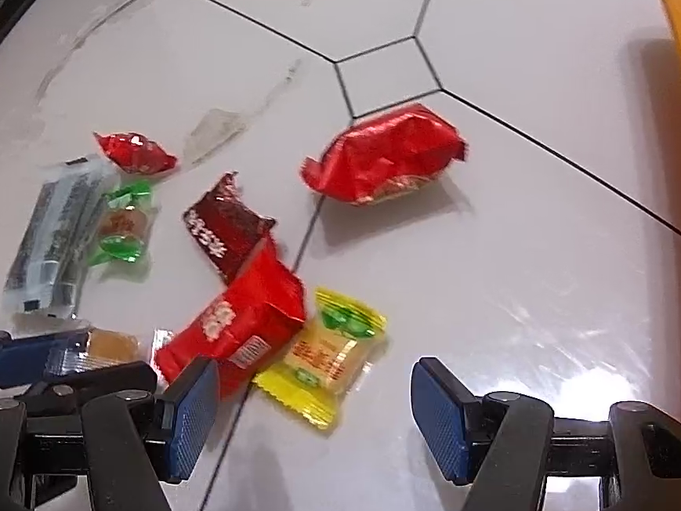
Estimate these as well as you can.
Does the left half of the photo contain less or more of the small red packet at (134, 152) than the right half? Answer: more
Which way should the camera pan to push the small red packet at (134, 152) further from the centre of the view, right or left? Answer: right
